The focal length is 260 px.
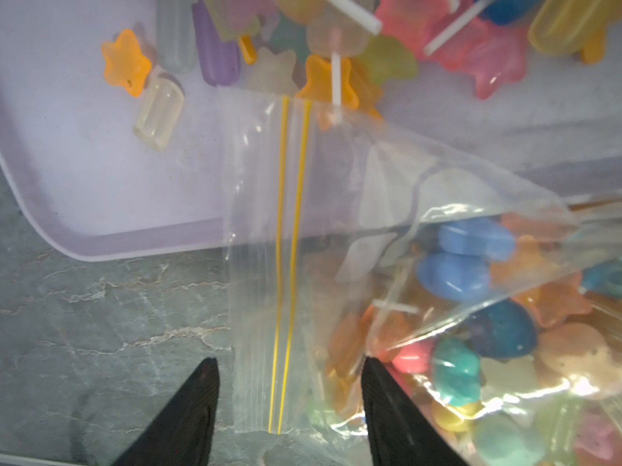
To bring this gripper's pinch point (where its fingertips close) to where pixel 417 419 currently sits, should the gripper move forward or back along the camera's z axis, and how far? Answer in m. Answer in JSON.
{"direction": "back", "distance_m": 0.026}

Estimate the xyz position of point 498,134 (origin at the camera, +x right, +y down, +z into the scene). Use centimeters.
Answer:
(6.7, -3.3, 10.0)

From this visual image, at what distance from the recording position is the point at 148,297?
14.5 centimetres

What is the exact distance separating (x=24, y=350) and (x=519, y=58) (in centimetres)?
31.8

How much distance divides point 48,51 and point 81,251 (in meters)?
0.09

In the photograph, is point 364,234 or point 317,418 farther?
point 317,418

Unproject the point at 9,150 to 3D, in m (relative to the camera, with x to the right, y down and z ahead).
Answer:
(-0.159, -0.041, 0.123)

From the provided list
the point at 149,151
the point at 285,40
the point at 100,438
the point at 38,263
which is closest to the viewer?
the point at 285,40

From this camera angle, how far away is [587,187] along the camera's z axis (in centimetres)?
10.3

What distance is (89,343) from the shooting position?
0.536 feet

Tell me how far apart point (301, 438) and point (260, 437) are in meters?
0.03

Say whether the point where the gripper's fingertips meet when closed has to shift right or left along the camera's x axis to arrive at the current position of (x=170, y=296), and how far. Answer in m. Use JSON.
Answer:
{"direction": "left", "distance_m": 0.072}

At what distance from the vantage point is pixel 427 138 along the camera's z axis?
0.335ft

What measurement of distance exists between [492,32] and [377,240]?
0.07m

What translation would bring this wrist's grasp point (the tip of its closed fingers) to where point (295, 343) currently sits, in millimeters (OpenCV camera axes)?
(0, 6, 44)

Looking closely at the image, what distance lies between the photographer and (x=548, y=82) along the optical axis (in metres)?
0.09

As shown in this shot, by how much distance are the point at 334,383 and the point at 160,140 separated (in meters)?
0.14

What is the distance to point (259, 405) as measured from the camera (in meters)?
0.16

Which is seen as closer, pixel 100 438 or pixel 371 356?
pixel 371 356

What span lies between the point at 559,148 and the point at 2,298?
0.31m

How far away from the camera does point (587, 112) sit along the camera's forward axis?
9.5cm

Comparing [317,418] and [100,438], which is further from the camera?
[100,438]

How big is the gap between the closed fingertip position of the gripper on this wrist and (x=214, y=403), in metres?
0.03

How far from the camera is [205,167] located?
0.12m

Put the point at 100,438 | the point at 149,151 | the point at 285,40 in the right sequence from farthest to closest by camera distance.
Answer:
the point at 100,438, the point at 149,151, the point at 285,40

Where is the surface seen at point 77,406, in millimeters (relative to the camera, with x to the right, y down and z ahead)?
(-177, 123, 185)

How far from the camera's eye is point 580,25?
8.4cm
